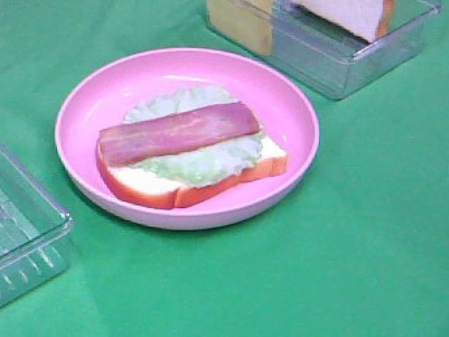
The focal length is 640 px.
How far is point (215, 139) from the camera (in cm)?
50.5
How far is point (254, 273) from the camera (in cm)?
45.6
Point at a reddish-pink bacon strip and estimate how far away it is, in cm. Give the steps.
Location: (126, 145)
Endpoints: (99, 150), (254, 116)
Apparent size = √((254 - 99)² + (150 - 116)²) = 159 px
Real size ≈ 12.8 cm
Depth = focal length · real size / apparent size = 640 · 12.8 / 159 = 51.5 cm
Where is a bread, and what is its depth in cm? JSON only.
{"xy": [357, 3], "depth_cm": 62.4}
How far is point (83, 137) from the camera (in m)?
0.542
